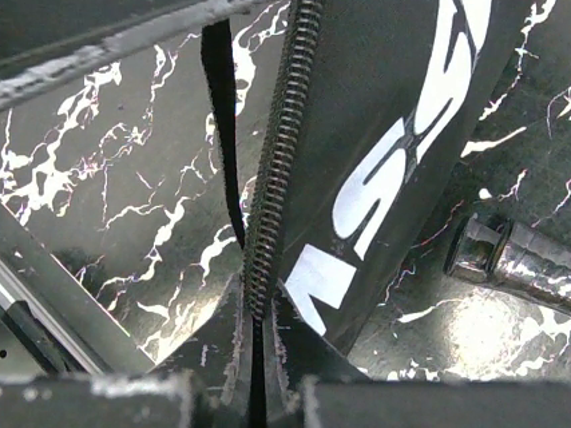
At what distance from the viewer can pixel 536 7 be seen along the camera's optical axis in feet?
0.90

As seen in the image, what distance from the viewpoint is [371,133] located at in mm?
156

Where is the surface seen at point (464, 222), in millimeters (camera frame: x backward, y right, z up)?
(-266, 90, -4)

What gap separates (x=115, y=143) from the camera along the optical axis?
336mm

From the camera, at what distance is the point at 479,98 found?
0.836ft

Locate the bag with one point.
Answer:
(421, 98)

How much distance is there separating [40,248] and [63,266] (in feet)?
0.08

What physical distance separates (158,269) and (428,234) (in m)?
0.16

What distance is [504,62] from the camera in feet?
0.88

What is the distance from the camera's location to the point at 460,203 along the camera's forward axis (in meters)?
0.28

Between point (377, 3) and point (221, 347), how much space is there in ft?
0.31

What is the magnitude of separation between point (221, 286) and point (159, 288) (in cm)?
4.1

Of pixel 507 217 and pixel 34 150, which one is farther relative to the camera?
pixel 34 150

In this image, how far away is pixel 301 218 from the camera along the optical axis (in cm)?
13.5

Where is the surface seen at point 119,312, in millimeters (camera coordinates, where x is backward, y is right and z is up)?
(-325, -105, -62)

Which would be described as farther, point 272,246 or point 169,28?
point 272,246

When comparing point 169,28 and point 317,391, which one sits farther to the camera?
point 169,28

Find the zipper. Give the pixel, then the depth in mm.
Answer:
(294, 98), 116 mm

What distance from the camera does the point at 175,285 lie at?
12.46 inches
